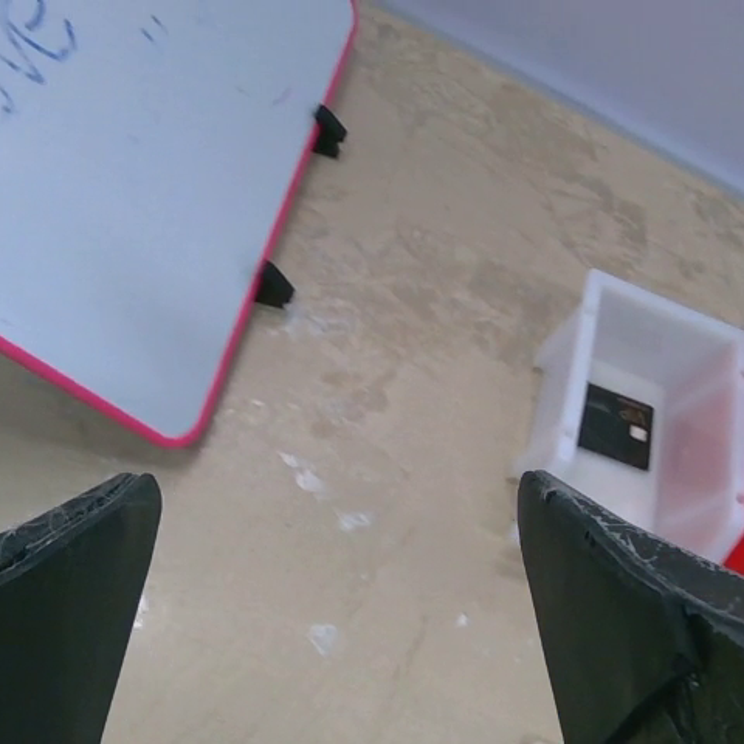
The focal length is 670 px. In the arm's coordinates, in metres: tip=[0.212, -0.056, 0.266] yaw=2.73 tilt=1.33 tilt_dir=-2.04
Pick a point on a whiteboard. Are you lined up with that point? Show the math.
Whiteboard: pixel (37, 154)
Where the gripper would land if lowered straight down: (242, 633)
Error right in the image ≈ -0.126 m
Error up in the image ≈ 0.193 m
Image right, in the arm's axes = (cos(yaw), sin(yaw)) = (cos(2.73), sin(2.73)) = (-0.916, 0.400)
Image up, in the arm's axes = (-sin(yaw), cos(yaw)) = (-0.400, -0.916)
Move = error right × image right + error up × image up = -0.126 × (-0.916, 0.400) + 0.193 × (-0.400, -0.916) = (0.038, -0.227) m
Goal = tip + move = (0.212, -0.056) + (0.038, -0.227) = (0.250, -0.283) m
Distance to move = √(0.038² + (-0.227)²) = 0.230 m
Lined up (within 0.02 m)? 0.230 ≥ 0.02, so no
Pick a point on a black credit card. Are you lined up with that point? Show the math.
Black credit card: pixel (617, 417)
Where the gripper would land if lowered straight down: (242, 633)
Error right in the image ≈ 0.251 m
Error up in the image ≈ 0.151 m
Image right, in the arm's axes = (cos(yaw), sin(yaw)) = (cos(2.73), sin(2.73)) = (-0.916, 0.400)
Image up, in the arm's axes = (-sin(yaw), cos(yaw)) = (-0.400, -0.916)
Move = error right × image right + error up × image up = 0.251 × (-0.916, 0.400) + 0.151 × (-0.400, -0.916) = (-0.290, -0.038) m
Goal = tip + move = (0.212, -0.056) + (-0.290, -0.038) = (-0.078, -0.094) m
Distance to move = √((-0.290)² + (-0.038)²) = 0.292 m
Lined up (within 0.02 m)? 0.292 ≥ 0.02, so no
